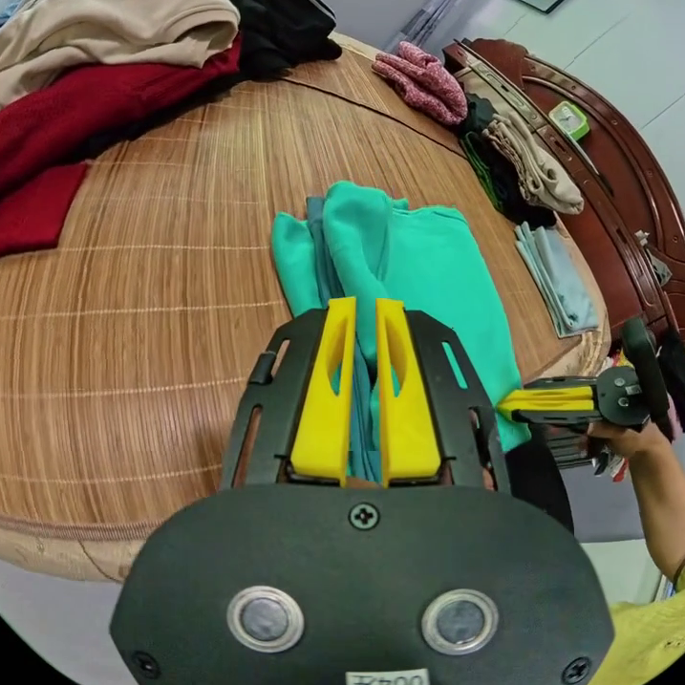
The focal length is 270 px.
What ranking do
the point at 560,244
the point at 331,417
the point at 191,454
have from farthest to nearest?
the point at 560,244, the point at 191,454, the point at 331,417

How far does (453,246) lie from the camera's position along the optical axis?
1.182ft

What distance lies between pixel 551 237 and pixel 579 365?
0.435 metres

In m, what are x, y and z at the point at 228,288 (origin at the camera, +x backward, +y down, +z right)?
(-0.249, -0.050, -0.112)

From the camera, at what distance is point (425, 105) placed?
657 mm

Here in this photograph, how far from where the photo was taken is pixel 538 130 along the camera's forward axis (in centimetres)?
77.9

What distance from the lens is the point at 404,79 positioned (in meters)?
0.609

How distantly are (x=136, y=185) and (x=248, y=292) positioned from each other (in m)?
0.194

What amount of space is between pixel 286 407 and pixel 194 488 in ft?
0.574

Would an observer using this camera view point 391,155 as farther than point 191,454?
Yes

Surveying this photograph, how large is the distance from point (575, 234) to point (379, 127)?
2.921ft

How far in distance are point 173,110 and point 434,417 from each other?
0.484m

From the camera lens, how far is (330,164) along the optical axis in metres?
0.375

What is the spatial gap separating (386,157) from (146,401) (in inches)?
22.20

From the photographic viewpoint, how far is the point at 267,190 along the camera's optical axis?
0.302 m

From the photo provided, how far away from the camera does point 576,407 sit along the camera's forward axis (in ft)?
0.799

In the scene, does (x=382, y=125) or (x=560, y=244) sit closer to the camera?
(x=382, y=125)

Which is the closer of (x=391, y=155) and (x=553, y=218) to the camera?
(x=391, y=155)

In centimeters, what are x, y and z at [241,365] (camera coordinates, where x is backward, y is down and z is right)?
(-23.3, 2.2, -9.0)

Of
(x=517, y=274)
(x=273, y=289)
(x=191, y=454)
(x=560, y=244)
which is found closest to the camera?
(x=191, y=454)

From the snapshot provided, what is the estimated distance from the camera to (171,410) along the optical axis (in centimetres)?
19.3

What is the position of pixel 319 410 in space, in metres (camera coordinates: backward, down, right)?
(-0.078, 0.020, -0.007)

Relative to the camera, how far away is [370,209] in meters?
0.227
